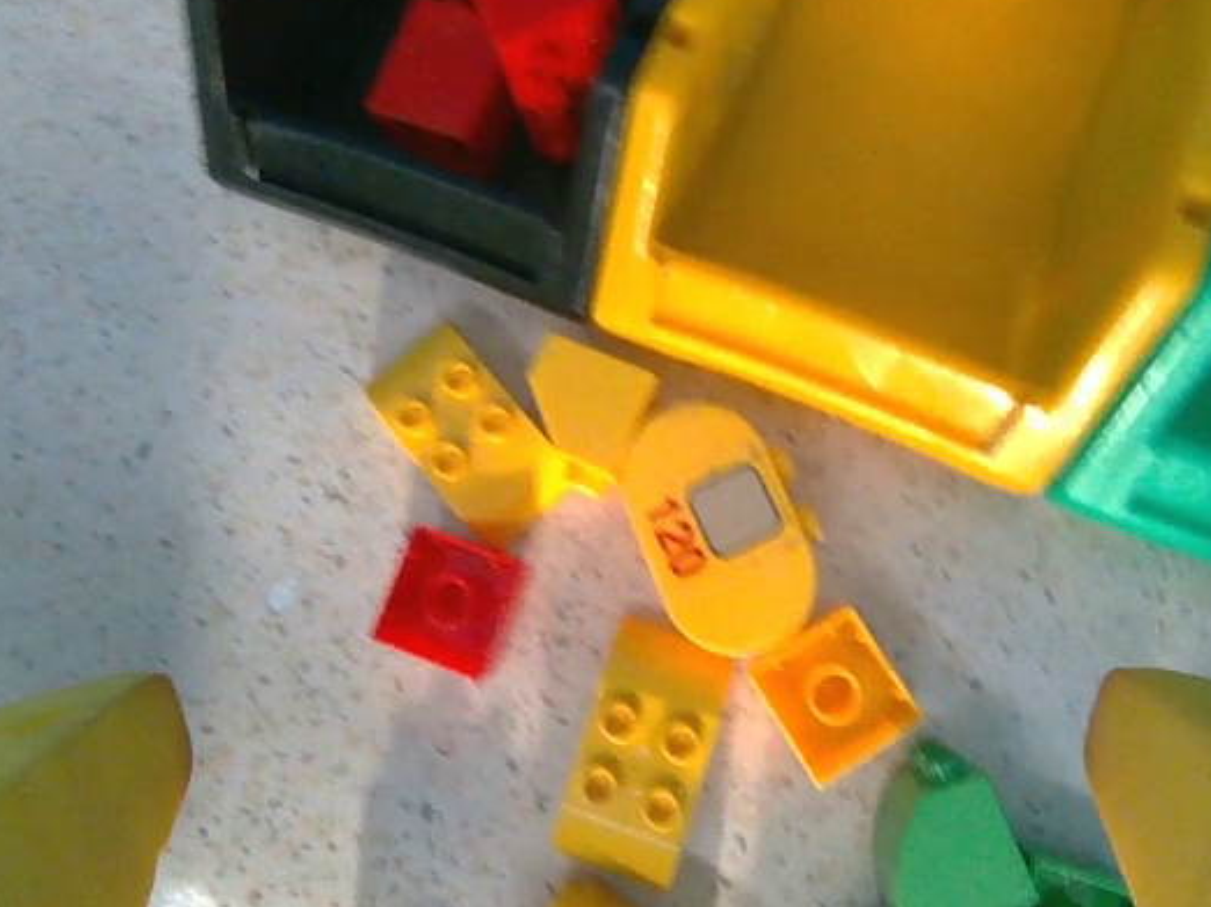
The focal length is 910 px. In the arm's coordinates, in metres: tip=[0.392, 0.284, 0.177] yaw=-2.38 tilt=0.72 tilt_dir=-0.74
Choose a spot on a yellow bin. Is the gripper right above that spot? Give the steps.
Yellow bin: at (803, 339)
Spot straight below the gripper: (668, 664)
Offset right in the image ≈ 0.036 m
Offset up in the image ≈ 0.077 m
Image right, in the arm's axes = (cos(yaw), sin(yaw)) = (cos(-2.38), sin(-2.38)) = (-0.724, -0.690)
Image up, in the arm's axes = (-sin(yaw), cos(yaw)) = (0.690, -0.724)
Move = offset right · image right + offset up · image up = 0.036 · (-0.724, -0.690) + 0.077 · (0.690, -0.724) = (0.027, -0.081) m
Goal = tip + move = (0.392, 0.284) + (0.027, -0.081) = (0.419, 0.203) m
Distance to move = √(0.027² + (-0.081)²) = 0.085 m
Lined up (within 0.02 m)? 0.085 ≥ 0.02, so no
